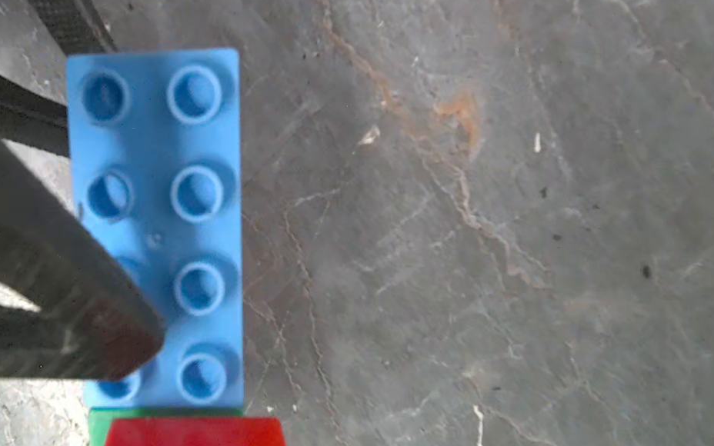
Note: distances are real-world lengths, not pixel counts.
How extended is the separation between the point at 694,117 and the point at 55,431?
0.761 feet

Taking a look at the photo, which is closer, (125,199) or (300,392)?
(125,199)

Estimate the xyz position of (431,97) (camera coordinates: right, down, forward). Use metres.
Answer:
(0.021, -0.037, 0.182)

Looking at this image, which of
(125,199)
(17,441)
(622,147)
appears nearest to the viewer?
(125,199)

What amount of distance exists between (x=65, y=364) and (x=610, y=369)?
18.5 cm

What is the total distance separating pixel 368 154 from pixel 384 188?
0.012 metres

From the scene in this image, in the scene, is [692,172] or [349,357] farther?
[692,172]

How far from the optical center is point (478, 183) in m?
0.189

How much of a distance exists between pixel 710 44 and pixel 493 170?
0.238 feet

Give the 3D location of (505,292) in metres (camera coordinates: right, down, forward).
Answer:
(0.045, 0.022, 0.196)

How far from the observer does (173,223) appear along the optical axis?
0.293 ft

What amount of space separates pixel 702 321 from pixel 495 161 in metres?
0.086

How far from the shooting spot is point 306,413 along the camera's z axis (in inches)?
7.24

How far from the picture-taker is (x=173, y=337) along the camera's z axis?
3.60 inches

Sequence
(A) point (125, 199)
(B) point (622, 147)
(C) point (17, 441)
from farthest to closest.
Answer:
1. (B) point (622, 147)
2. (C) point (17, 441)
3. (A) point (125, 199)

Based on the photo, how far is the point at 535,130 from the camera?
0.192m

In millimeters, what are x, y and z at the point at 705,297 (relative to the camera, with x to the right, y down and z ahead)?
(107, 23, 213)

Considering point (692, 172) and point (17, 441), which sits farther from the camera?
point (692, 172)

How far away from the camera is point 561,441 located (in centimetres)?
20.8

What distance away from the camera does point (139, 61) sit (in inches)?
3.39

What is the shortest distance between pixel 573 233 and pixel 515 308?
0.029 metres

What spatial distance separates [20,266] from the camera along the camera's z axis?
0.185 ft

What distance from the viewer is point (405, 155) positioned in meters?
0.182
